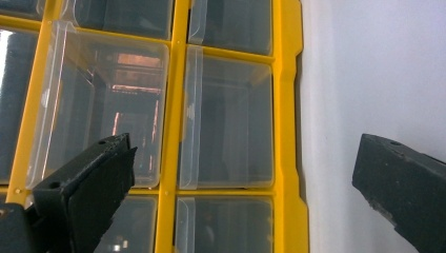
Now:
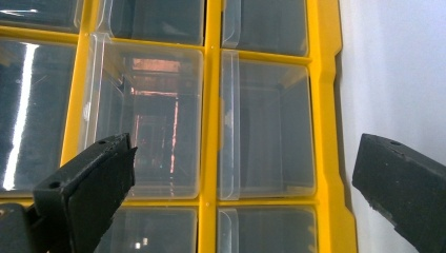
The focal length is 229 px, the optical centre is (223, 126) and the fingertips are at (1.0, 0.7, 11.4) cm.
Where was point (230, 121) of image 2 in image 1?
[192, 113]
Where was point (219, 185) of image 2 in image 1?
[179, 174]
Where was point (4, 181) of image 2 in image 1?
out of view
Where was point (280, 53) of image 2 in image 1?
[245, 51]
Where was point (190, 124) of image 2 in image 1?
[155, 117]
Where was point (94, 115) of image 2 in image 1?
[53, 102]
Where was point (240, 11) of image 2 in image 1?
[206, 9]
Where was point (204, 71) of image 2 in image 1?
[169, 65]
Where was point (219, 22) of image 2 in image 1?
[186, 19]
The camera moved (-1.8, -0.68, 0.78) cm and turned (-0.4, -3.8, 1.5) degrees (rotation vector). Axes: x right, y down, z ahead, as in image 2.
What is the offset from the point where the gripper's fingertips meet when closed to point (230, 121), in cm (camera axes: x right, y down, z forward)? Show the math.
In image 1: (192, 113)
Lens distortion: small
With the camera's turn undone = (192, 113) rotated by (0.4, 3.8, -1.5) degrees = (207, 112)
Disparity in x = 207 - 230 = -23 px
Pixels from centre = 207 - 223 = -16 px
Depth = (focal length * move right - pixels from centre * move ahead) / disparity = (229 * (-1.8) - (-16) * 0.78) / (-23) = (-412.2 - (-12.48)) / (-23) = -399.72 / (-23) = 17.4 cm
Right of the camera = (x - centre x) * depth / focal length = (230 - 223) * 17.4 / 229 = 0.5 cm
Down from the camera = (y - centre y) * depth / focal length = (121 - 126) * 17.4 / 229 = -0.4 cm
From the fingertips = (right, down, depth) - fingertips = (0.5, -0.4, 17.4) - (1.0, 0.7, 11.4) = (-0.5, -1.1, 6.0) cm
Would closing now pinch that exact spot? no
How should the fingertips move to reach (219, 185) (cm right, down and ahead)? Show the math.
In image 1: (179, 174)
Lens distortion: small
With the camera's turn undone = (179, 174) rotated by (0.4, 3.8, -1.5) degrees = (196, 173)
Disparity in x = 196 - 219 = -23 px
Pixels from centre = 196 - 223 = -27 px
Depth = (focal length * move right - pixels from centre * move ahead) / disparity = (229 * (-1.8) - (-27) * 0.78) / (-23) = (-412.2 - (-21.06)) / (-23) = -391.14 / (-23) = 17.0 cm
Right of the camera = (x - centre x) * depth / focal length = (219 - 223) * 17.0 / 229 = -0.3 cm
Down from the camera = (y - centre y) * depth / focal length = (185 - 126) * 17.0 / 229 = 4.4 cm
From the fingertips = (right, down, depth) - fingertips = (-0.3, 4.4, 17.0) - (1.0, 0.7, 11.4) = (-1.3, 3.7, 5.6) cm
Would closing now pinch that exact spot? no
